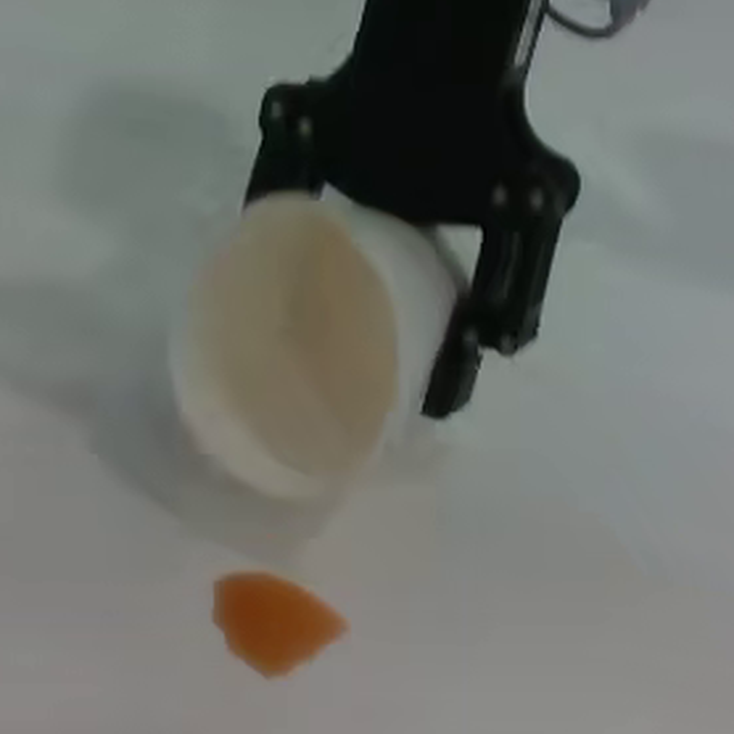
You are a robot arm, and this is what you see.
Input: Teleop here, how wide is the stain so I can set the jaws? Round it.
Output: 3 cm
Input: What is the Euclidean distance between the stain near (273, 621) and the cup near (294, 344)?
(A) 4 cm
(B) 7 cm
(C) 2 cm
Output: (B) 7 cm
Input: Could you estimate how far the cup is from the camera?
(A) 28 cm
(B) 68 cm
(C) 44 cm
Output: (C) 44 cm
